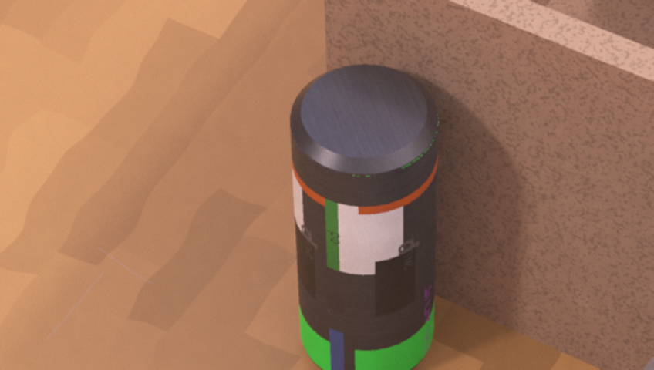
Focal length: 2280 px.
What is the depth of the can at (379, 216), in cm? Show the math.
Physical size ≈ 5.2 cm
Edge pixels: (294, 216), (436, 216)
Size in the image = 436 - 294 = 142 px
Depth = focal length · physical size / size in the image = 2280 · 5.2 / 142 = 83.5 cm
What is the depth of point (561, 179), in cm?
83.1
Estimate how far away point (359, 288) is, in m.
0.85
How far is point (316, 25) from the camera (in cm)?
102.6
